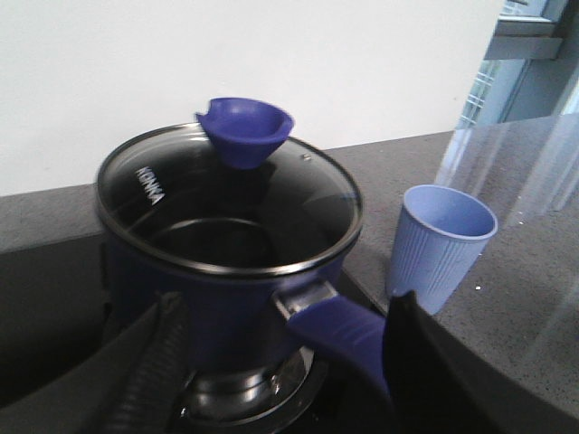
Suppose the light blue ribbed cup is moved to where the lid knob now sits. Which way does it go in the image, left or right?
Left.
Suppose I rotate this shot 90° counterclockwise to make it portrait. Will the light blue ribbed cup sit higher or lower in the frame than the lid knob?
Higher.
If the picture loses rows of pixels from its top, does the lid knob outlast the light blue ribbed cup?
No.
